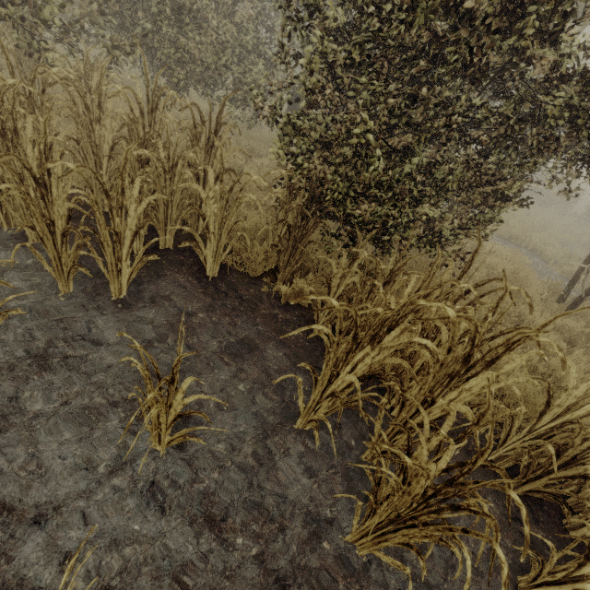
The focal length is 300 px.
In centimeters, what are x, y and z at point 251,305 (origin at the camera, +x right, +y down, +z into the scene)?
(-57, 14, 385)

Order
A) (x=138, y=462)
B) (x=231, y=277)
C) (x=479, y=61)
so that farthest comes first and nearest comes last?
(x=231, y=277) > (x=479, y=61) > (x=138, y=462)

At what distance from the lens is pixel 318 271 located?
4551 millimetres

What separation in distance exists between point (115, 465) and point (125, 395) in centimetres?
56

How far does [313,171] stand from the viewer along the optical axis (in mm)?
3594

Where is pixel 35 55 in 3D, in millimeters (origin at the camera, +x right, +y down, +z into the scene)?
(-4642, -4280, 5277)

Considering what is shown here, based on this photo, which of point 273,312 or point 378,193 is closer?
point 378,193

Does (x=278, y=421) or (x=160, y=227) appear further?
(x=160, y=227)

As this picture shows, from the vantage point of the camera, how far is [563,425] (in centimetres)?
268

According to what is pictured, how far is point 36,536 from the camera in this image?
1.77 meters

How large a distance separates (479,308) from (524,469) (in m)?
1.60

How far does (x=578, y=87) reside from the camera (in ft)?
9.73

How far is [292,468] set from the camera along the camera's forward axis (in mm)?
2518

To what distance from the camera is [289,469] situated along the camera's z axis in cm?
250

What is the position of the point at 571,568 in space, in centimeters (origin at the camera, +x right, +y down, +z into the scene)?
(196, 194, 209)

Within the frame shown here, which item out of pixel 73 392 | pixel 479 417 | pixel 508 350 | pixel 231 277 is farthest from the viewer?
pixel 231 277

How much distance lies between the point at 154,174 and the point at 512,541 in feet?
16.8

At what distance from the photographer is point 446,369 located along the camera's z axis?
2.23m

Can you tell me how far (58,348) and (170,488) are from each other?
5.30 feet

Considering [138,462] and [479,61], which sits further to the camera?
[479,61]

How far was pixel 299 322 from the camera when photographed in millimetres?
3908

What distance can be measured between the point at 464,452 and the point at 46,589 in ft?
11.7

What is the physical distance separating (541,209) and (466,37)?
23908 mm
